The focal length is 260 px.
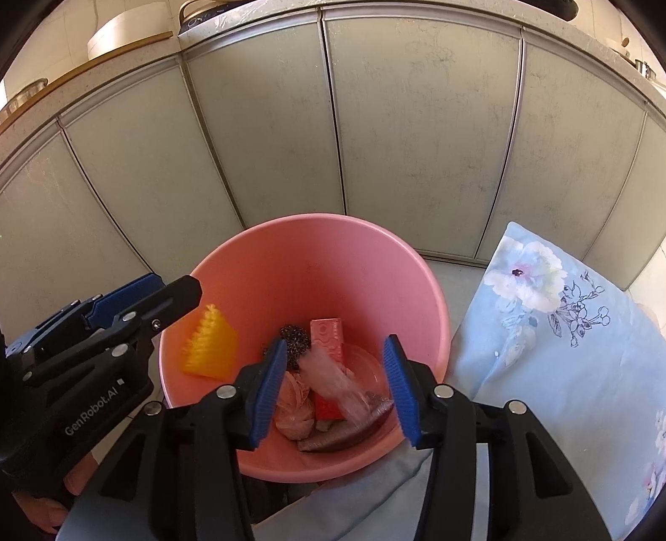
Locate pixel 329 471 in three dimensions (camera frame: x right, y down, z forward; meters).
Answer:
(-0.002, 0.106, 0.108)

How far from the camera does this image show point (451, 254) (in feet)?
2.37

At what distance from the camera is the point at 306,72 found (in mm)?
430

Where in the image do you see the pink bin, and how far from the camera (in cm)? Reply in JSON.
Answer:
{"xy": [249, 250], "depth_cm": 24.9}

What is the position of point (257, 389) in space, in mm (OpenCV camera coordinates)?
(-26, 40, 79)

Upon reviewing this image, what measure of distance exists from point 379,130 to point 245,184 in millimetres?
429

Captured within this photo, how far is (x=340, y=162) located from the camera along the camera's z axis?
0.60m

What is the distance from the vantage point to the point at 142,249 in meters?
0.48

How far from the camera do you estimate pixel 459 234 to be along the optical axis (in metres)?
0.66

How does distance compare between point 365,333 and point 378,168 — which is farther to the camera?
point 378,168

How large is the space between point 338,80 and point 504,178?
42.9 centimetres

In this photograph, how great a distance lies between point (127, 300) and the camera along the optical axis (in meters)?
0.12

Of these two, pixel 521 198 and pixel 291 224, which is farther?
pixel 521 198

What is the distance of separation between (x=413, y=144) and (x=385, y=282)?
0.41m

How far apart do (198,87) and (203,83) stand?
21mm

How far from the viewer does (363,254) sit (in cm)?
24.6

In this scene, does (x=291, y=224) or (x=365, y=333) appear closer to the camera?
(x=291, y=224)

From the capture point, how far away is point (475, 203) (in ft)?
1.86
